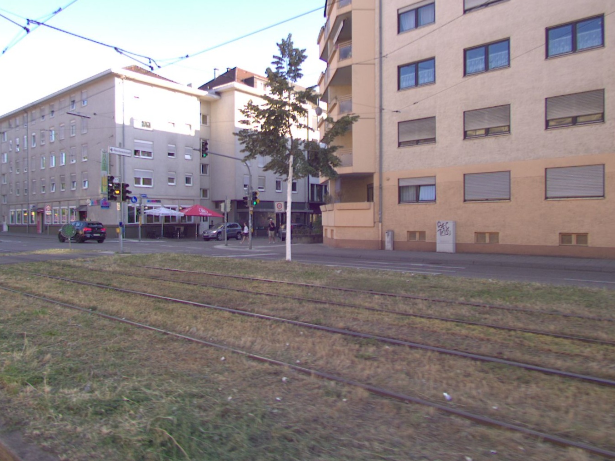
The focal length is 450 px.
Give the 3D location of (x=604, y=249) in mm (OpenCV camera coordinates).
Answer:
(11037, 674, 17719)

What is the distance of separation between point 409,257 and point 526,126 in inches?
280

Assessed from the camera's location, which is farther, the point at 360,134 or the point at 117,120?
the point at 117,120

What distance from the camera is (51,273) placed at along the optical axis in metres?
11.3

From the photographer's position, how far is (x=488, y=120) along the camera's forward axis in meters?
20.2

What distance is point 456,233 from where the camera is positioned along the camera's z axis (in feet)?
69.3

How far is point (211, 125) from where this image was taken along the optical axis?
164 ft

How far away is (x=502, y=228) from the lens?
19.9m

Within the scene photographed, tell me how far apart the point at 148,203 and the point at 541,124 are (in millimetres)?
34592

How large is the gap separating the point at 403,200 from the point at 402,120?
12.8 ft

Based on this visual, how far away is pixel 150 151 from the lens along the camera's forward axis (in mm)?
43212

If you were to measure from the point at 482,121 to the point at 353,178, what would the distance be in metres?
8.90

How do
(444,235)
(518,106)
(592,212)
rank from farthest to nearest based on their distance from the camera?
(444,235)
(518,106)
(592,212)

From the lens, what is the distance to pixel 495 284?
30.5 ft

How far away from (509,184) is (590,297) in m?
12.7

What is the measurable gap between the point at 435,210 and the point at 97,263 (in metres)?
15.0

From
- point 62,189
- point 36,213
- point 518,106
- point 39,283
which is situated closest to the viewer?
point 39,283

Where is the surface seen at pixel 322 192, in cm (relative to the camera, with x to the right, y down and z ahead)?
(85, -218, 2696)

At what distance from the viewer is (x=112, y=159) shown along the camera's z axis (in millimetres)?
40441

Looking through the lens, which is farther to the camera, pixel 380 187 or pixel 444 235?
pixel 380 187

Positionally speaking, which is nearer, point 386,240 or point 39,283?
point 39,283

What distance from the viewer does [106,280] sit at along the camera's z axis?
10.1 metres

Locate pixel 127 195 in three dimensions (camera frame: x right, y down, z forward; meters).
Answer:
(-8.24, -1.52, 20.18)
